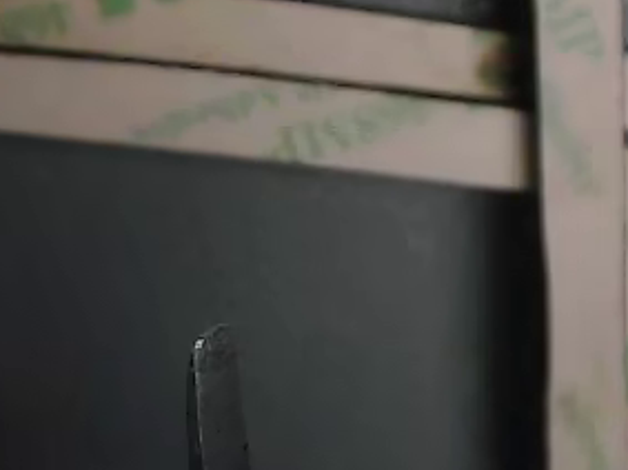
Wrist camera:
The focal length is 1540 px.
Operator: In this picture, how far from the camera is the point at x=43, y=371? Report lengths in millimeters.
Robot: I'd say 233 mm.
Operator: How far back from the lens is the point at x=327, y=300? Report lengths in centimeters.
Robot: Close to 22.9 cm.
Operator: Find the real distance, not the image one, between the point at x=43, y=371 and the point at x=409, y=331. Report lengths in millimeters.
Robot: Roughly 57 mm in a straight line.
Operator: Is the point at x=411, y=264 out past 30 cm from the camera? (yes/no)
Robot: no
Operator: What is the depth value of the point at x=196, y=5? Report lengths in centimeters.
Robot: 20.9 cm.
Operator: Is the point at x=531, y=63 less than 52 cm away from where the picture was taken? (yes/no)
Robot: yes
